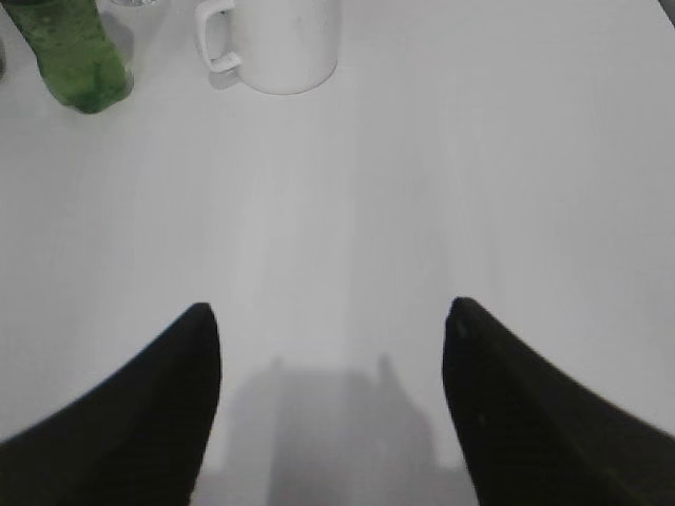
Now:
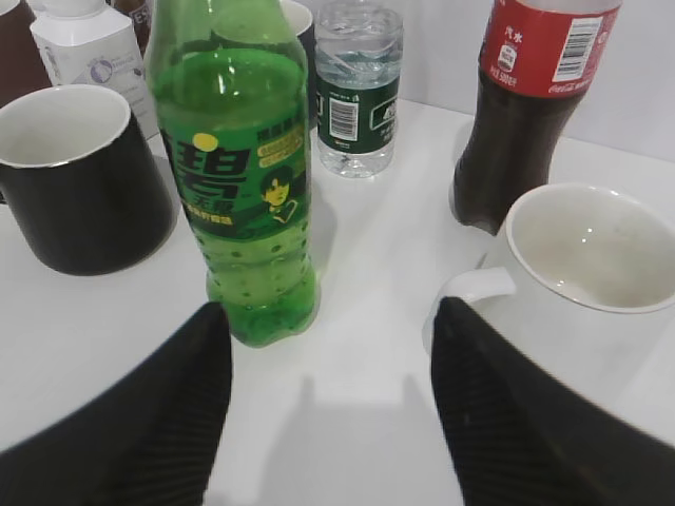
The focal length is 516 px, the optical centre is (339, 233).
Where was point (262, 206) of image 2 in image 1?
out of view
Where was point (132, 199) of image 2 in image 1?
out of view
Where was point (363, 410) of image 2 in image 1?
[177, 124]
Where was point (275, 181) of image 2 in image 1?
out of view
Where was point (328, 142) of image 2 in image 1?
out of view
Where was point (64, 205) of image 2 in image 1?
out of view
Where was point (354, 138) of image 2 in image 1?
out of view
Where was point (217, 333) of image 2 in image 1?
on the gripper
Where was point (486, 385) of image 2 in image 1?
on the gripper
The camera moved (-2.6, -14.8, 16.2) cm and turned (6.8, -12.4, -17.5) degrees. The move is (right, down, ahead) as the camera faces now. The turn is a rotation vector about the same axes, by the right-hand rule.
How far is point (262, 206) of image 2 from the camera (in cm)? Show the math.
In image 1: out of view, so can't triangulate
Depth ≈ 21.3 cm
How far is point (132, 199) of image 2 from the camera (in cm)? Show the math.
In image 1: out of view, so can't triangulate
Depth ≈ 31.3 cm
